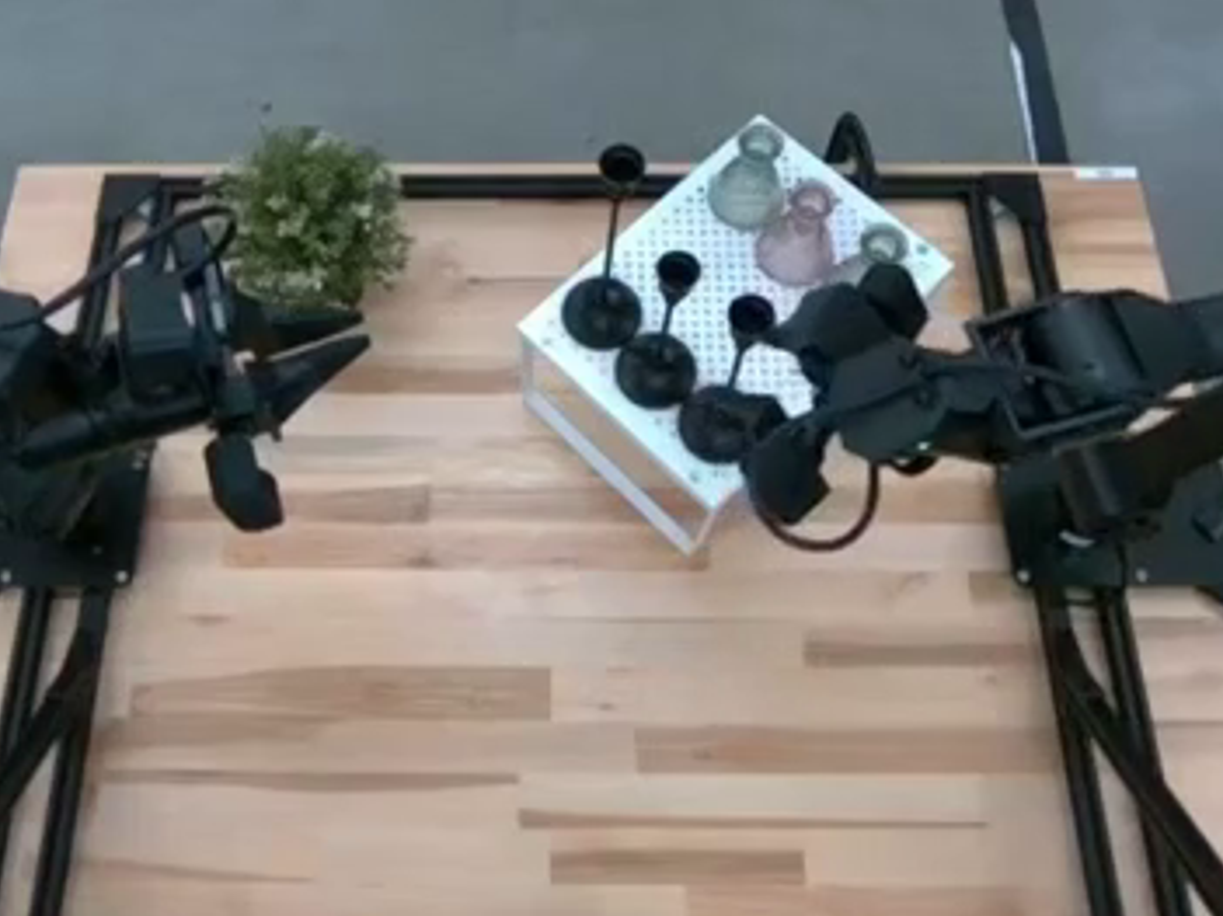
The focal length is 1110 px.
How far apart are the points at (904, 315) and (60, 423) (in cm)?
52.6
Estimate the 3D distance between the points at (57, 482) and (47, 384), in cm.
37.1
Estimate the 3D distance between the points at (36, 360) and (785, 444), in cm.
42.8
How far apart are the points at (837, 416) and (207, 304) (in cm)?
39.3
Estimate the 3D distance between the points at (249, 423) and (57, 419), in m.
0.10
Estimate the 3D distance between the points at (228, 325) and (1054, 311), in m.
0.47
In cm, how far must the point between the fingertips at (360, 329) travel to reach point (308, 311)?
3.1
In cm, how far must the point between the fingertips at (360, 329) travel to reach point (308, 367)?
3.9
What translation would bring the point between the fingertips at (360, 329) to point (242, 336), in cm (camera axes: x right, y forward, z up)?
-6.8, -0.1, -0.4
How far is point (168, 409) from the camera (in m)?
0.60
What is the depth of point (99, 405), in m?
0.60
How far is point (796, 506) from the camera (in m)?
0.69
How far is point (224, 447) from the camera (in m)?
0.58
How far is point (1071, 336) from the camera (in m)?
0.60
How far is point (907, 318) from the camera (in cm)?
74.8
